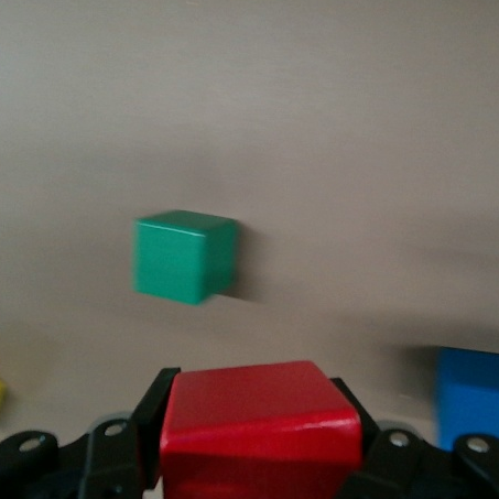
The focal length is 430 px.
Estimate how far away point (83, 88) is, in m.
0.317
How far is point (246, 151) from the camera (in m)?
0.288
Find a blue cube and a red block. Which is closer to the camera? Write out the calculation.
Blue cube: at (489, 396), depth: about 22.5 cm
Red block: at (257, 432), depth: about 10.9 cm
Compare the depths: 10.9 < 22.5
Closer: red block
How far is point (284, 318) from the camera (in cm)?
30.2
